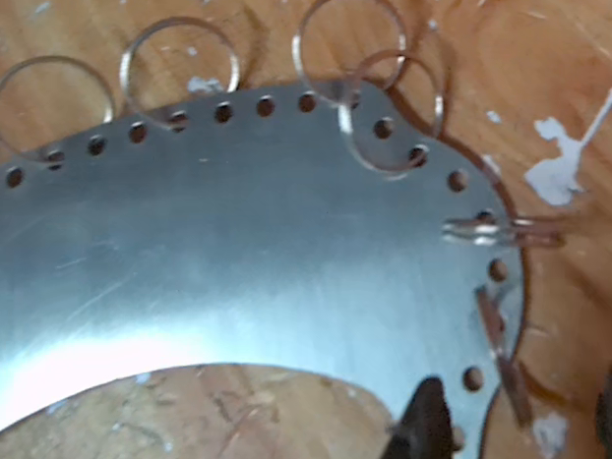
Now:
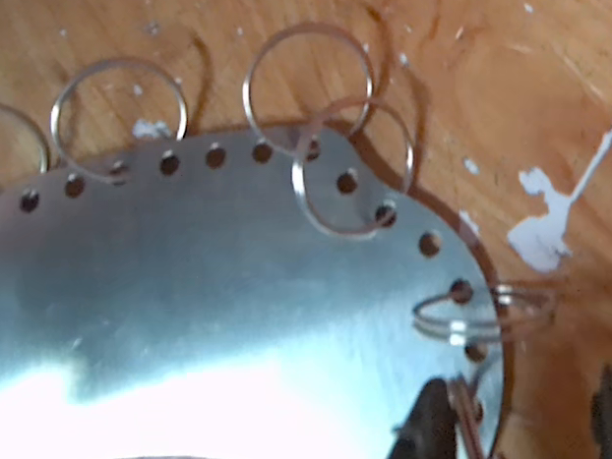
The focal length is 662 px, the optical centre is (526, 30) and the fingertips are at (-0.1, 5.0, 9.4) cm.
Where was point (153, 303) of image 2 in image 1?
[210, 233]
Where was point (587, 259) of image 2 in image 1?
[596, 195]
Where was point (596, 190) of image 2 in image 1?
[604, 135]
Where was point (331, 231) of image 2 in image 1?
[372, 167]
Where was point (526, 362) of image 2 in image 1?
[542, 284]
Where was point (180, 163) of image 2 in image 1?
[233, 112]
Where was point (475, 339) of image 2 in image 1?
[498, 261]
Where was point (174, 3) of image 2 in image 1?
out of view
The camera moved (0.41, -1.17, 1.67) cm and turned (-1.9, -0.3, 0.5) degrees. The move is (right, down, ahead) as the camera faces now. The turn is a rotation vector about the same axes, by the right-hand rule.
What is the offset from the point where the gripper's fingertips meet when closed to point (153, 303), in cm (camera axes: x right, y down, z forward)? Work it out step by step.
Same point in image 1: (210, 233)
Lens distortion: small
Without the rotation = (210, 233) rotated by (1.9, 0.3, -0.5) degrees = (219, 211)
Shift in y = 211 − 303 = -92 px
Pixels from centre = 211 − 30 = 181 px
Depth = (focal length × move down − pixels from centre × move ahead) / shift = (662 × (-1.17) − 181 × 1.67) / (-92) = (-774.54 − 302.27) / (-92) = -1076.81 / (-92) = 11.7 cm
Right of the camera ≈ -6.6 cm
Down from the camera ≈ 4.5 cm
Offset = (right, down, depth) − fingertips = (-6.6, 4.5, 11.7) − (-0.1, 5.0, 9.4) = (-6.5, -0.5, 2.3) cm
Between the fingers? no
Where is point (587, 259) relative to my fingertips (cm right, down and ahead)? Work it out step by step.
Same point in image 1: (596, 195)
Lens distortion: small
Without the rotation = (596, 195) rotated by (1.9, 0.3, -0.5) degrees = (600, 171)
Shift in y = 171 − 259 = -88 px
Pixels from centre = 171 − 30 = 141 px
Depth = (focal length × move down − pixels from centre × move ahead) / shift = (662 × (-1.17) − 141 × 1.67) / (-88) = (-774.54 − 235.47) / (-88) = -1010.01 / (-88) = 11.5 cm
Right of the camera ≈ 1.1 cm
Down from the camera ≈ 3.7 cm
Offset = (right, down, depth) − fingertips = (1.1, 3.7, 11.5) − (-0.1, 5.0, 9.4) = (1.2, -1.3, 2.1) cm
Between the fingers? no
